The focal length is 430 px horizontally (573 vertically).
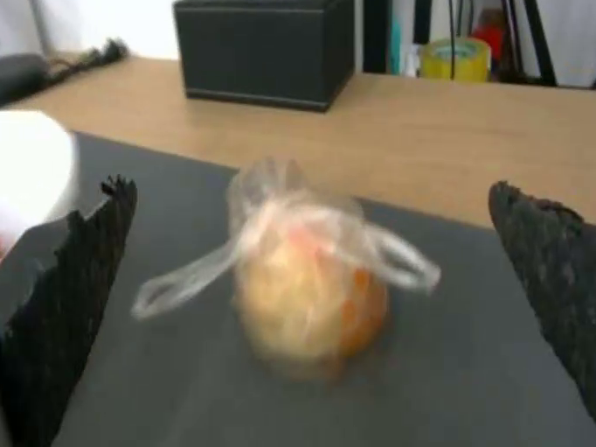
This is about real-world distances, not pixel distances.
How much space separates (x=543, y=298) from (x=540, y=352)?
0.168 m

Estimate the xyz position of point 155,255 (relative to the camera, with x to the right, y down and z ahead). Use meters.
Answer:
(-0.111, 0.019, 0.331)

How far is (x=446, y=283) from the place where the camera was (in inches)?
11.35

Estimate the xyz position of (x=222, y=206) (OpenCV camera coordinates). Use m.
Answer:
(-0.066, -0.011, 0.370)

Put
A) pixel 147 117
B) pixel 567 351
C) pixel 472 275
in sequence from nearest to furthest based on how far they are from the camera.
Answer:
pixel 567 351 < pixel 472 275 < pixel 147 117

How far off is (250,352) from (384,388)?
8.0cm

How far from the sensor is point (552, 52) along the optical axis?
2438mm

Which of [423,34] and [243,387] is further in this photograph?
[423,34]

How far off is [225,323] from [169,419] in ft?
0.195

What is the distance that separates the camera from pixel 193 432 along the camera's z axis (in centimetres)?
22.9

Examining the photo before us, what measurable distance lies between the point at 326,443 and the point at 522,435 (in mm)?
95

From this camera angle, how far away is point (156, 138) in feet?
1.572

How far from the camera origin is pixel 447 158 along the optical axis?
1.306 ft

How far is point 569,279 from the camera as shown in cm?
9.6

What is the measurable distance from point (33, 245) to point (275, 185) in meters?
0.170

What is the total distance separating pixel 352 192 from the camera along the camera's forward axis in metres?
0.372

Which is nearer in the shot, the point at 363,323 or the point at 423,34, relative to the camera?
the point at 363,323

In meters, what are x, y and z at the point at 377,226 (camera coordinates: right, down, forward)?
(0.060, 0.002, 0.331)

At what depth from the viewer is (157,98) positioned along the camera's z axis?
56.8cm

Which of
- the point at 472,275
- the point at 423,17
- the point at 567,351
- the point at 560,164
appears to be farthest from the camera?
the point at 423,17

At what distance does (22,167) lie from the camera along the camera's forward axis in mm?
282

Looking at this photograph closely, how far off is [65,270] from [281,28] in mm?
417
